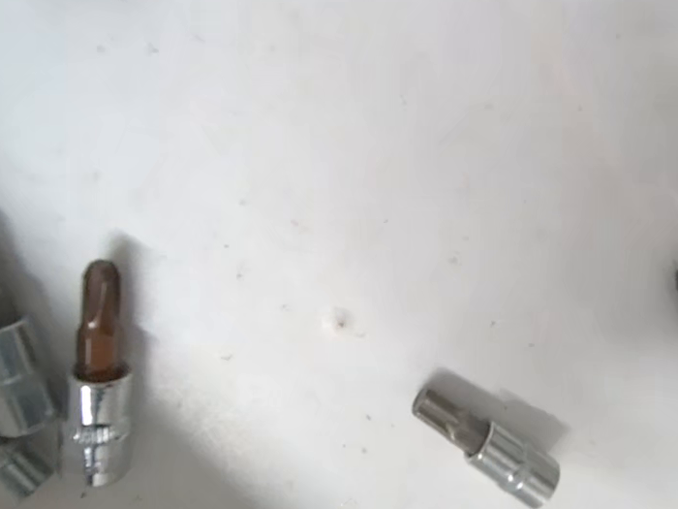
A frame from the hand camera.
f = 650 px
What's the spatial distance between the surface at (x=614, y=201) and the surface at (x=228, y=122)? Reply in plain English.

roughly 70 mm

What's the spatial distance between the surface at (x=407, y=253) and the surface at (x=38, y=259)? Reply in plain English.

roughly 63 mm

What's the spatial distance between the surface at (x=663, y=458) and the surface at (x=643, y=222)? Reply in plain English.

roughly 54 mm

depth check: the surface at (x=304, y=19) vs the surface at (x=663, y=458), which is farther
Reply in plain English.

The surface at (x=663, y=458) sits farther back.

